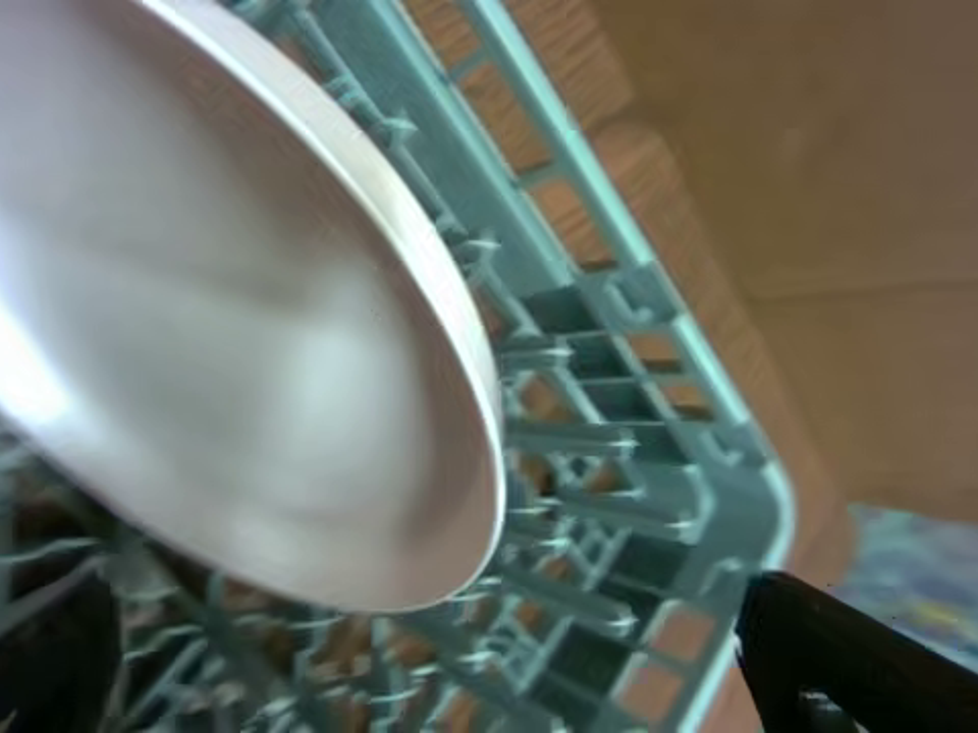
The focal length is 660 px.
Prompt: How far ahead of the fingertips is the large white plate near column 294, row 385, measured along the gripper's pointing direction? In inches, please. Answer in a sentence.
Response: The gripper's remaining advance to be level with the large white plate is 3.3 in.

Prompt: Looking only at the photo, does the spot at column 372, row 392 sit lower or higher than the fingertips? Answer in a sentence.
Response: In the photo, the spot at column 372, row 392 appears higher than the fingertips.

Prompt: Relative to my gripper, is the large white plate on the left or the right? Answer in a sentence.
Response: Compared with the jaws, the large white plate is off to the left.

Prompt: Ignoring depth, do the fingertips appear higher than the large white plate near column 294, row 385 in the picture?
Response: No.

